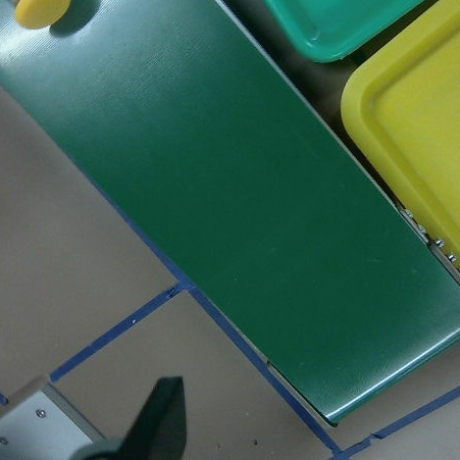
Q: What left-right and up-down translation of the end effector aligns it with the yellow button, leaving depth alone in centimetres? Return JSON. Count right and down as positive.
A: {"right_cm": -16.5, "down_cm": -17.9}
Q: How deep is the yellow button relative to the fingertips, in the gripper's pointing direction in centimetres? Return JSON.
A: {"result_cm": 15.0}
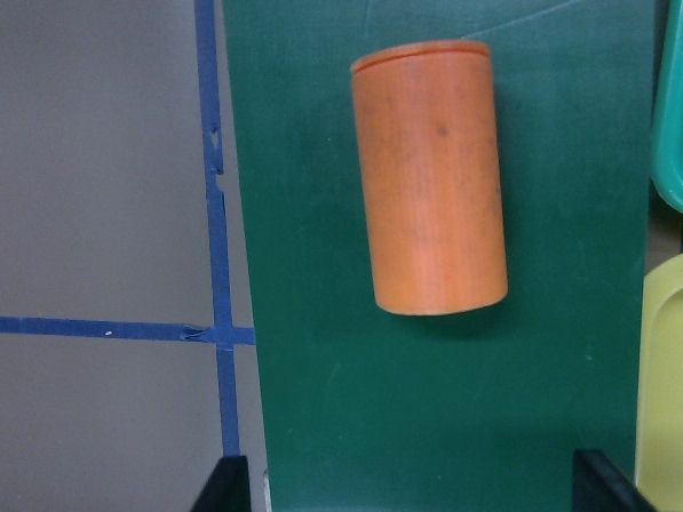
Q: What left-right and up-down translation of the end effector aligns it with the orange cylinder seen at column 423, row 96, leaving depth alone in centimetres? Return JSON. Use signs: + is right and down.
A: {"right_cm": 0.3, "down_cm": -10.9}
